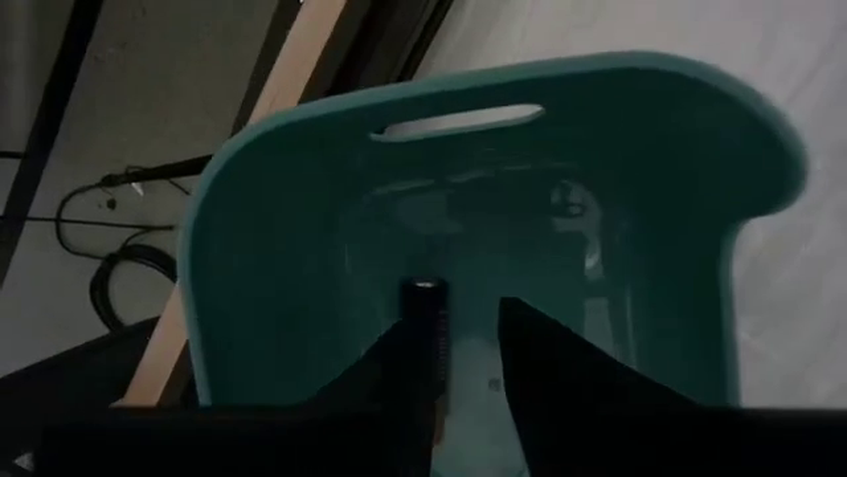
Prompt: Camera-frame coordinates of the dark Duracell battery (x right, y down, z forward), in mm?
Response: [-1, 14, 122]

